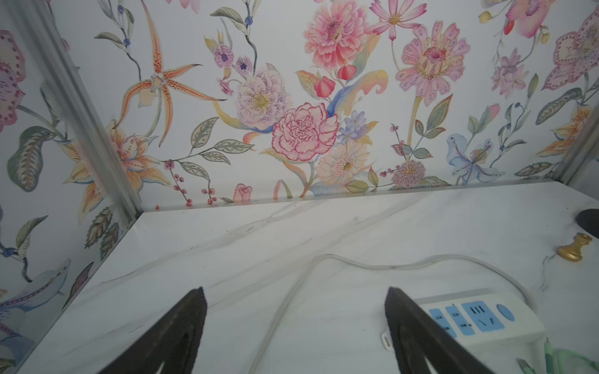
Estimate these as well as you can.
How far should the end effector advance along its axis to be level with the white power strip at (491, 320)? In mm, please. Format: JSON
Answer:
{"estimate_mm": 104}
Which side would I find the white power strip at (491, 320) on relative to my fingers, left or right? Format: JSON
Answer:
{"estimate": "right"}
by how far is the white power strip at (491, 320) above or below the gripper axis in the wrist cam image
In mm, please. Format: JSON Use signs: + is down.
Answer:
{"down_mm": 183}
